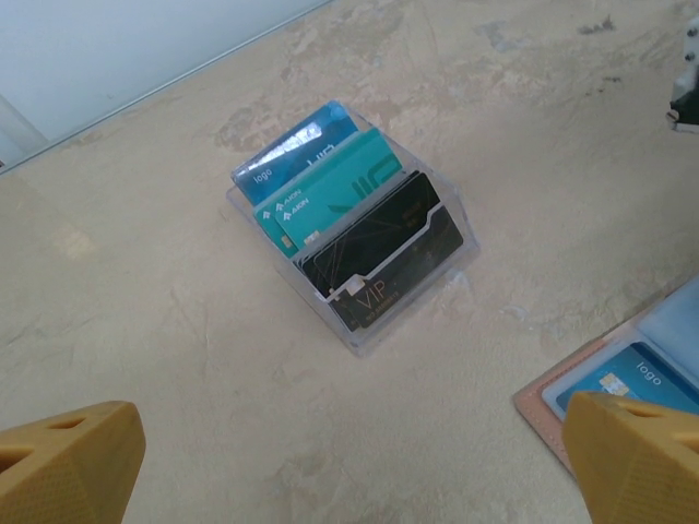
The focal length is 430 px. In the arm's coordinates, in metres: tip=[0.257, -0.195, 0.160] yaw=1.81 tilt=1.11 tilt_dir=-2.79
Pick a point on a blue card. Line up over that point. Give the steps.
Blue card: at (635, 373)
Going straight down, the gripper lands at: (411, 503)
Gap right in the image ≈ 0.116 m
Gap up in the image ≈ 0.052 m
Image right, in the arm's axes = (cos(yaw), sin(yaw)) = (cos(1.81), sin(1.81)) = (-0.237, 0.972)
Image up, in the arm's axes = (-sin(yaw), cos(yaw)) = (-0.972, -0.237)
Move = gap right × image right + gap up × image up = 0.116 × (-0.237, 0.972) + 0.052 × (-0.972, -0.237) = (-0.078, 0.100) m
Goal = tip + move = (0.257, -0.195) + (-0.078, 0.100) = (0.179, -0.095) m
Distance to move = √((-0.078)² + 0.100²) = 0.127 m
Lined up before moving (within 0.02 m)? 0.127 ≥ 0.02, so no
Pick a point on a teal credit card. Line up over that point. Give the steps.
Teal credit card: at (341, 180)
Going straight down, the gripper lands at: (411, 503)
Gap right in the image ≈ -0.023 m
Gap up in the image ≈ 0.166 m
Image right, in the arm's axes = (cos(yaw), sin(yaw)) = (cos(1.81), sin(1.81)) = (-0.237, 0.972)
Image up, in the arm's axes = (-sin(yaw), cos(yaw)) = (-0.972, -0.237)
Move = gap right × image right + gap up × image up = -0.023 × (-0.237, 0.972) + 0.166 × (-0.972, -0.237) = (-0.156, -0.062) m
Goal = tip + move = (0.257, -0.195) + (-0.156, -0.062) = (0.101, -0.257) m
Distance to move = √((-0.156)² + (-0.062)²) = 0.168 m
Lined up before moving (within 0.02 m)? 0.168 ≥ 0.02, so no
